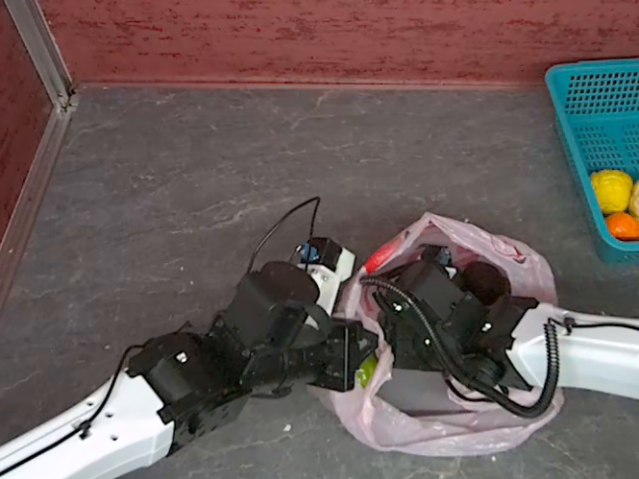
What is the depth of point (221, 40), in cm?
118.9
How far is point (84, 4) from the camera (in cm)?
113.5
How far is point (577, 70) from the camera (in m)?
1.146
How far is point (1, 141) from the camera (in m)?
1.089
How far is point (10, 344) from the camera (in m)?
0.935
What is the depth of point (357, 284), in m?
0.725
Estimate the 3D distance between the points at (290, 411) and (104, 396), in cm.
38.8
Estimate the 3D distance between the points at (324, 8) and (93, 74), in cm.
45.6
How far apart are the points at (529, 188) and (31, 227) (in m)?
0.779
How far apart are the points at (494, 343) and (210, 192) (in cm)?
59.4
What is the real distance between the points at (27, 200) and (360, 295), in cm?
68.9
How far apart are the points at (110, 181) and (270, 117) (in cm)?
28.1
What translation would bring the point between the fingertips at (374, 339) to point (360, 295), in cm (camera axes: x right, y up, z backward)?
-1.5, 5.8, 4.3
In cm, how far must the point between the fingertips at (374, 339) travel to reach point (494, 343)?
17.7
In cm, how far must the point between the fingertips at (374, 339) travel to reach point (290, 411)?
18.3
